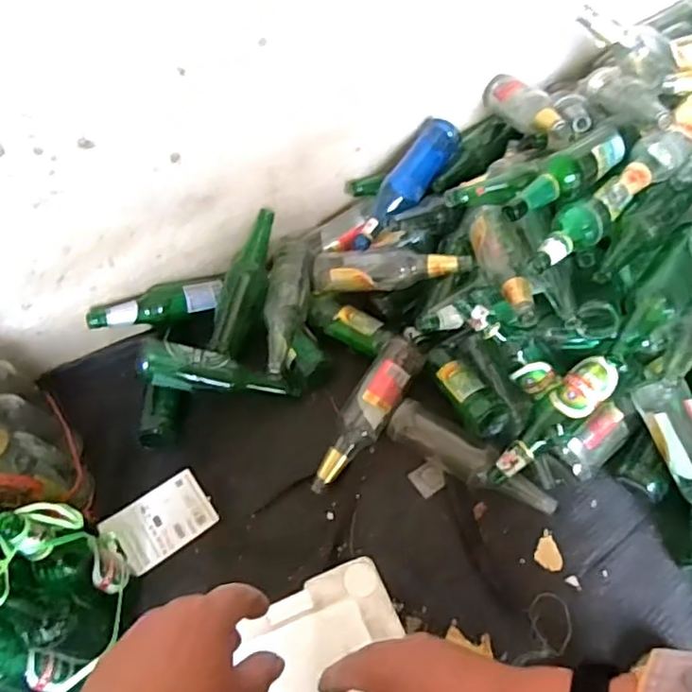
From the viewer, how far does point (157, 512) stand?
94.8cm

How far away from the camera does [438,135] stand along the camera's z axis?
1.082m

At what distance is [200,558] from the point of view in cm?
91.2

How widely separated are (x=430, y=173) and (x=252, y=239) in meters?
0.321

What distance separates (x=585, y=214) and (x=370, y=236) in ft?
1.092

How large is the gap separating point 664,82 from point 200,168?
71.1cm

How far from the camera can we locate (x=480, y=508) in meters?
0.920

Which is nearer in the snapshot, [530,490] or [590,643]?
[590,643]

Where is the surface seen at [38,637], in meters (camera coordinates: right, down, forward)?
(-0.347, 0.329, 0.711)

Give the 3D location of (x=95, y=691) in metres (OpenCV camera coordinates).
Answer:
(-0.127, 0.175, 0.319)

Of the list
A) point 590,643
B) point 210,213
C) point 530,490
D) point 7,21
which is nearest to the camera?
point 7,21

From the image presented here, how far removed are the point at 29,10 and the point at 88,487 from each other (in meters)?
0.639

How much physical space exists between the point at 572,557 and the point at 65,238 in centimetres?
85.5

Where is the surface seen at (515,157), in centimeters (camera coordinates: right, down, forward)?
(28.0, -31.1, 104.1)

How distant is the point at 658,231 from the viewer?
2.866 feet

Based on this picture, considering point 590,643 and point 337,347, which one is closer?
point 590,643

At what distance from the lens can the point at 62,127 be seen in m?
0.810

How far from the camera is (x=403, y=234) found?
114.0cm

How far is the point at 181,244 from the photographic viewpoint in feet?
3.352

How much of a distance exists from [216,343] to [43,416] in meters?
0.277

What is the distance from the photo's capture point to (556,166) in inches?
34.26

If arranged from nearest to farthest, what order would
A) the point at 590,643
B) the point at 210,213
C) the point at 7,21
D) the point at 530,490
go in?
the point at 7,21 < the point at 590,643 < the point at 530,490 < the point at 210,213
